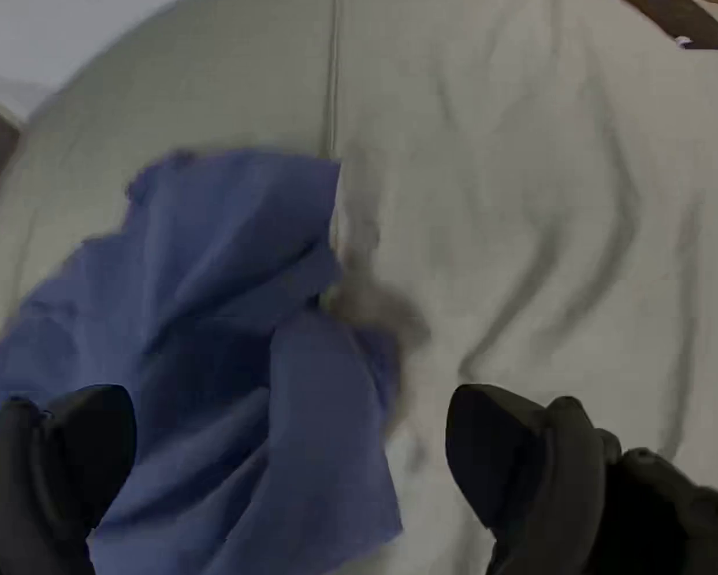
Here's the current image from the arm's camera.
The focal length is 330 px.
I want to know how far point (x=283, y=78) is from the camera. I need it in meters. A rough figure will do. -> Somewhere near 0.27 meters.
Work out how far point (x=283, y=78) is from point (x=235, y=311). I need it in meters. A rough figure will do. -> Roughly 0.24 meters in a straight line.
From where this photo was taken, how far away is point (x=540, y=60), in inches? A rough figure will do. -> It's about 8 inches away.
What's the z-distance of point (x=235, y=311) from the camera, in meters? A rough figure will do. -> Its depth is about 0.15 meters.
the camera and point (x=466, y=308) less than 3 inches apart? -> No
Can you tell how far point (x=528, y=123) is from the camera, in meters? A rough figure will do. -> Its depth is about 0.20 meters.
